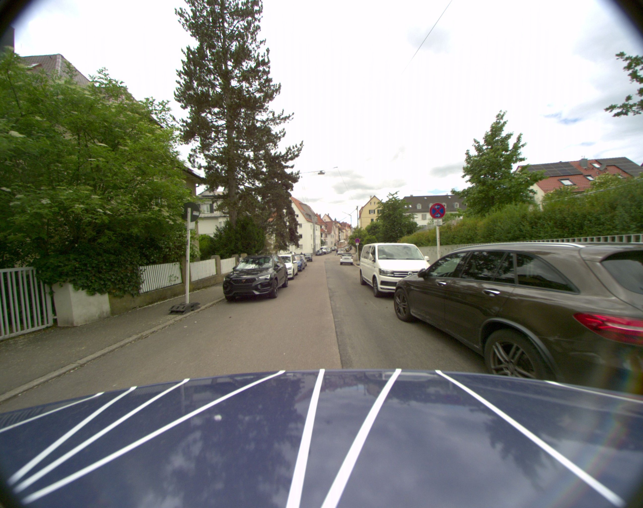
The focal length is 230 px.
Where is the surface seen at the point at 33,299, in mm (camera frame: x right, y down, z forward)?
(-6069, 896, 4731)

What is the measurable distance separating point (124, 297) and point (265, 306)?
3.90m

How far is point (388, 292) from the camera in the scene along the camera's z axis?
7021 mm

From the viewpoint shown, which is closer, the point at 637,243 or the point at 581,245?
the point at 637,243

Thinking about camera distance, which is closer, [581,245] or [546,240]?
[581,245]

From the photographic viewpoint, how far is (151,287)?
298 inches

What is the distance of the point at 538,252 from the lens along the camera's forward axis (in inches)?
244

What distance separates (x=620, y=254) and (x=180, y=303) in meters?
11.7

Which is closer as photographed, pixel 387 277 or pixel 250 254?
pixel 387 277

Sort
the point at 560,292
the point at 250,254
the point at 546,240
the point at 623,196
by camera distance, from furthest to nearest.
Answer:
the point at 250,254 → the point at 546,240 → the point at 623,196 → the point at 560,292

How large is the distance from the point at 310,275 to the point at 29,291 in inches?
515

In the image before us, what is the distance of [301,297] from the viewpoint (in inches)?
351

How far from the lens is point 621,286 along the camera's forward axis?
1665mm

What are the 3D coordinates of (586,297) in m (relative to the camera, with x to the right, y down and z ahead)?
(2.12, 0.33, 1.81)

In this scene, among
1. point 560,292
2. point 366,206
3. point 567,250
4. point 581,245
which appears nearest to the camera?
point 560,292

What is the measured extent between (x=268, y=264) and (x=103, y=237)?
17.2 feet

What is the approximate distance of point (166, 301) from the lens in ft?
26.3

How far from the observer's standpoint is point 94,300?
5562 mm

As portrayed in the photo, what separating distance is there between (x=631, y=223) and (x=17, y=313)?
12296 millimetres

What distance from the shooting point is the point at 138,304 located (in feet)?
22.4

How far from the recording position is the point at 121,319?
6.20 m

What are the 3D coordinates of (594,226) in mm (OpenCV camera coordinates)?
(5920, -664, 4920)

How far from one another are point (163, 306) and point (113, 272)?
203 centimetres
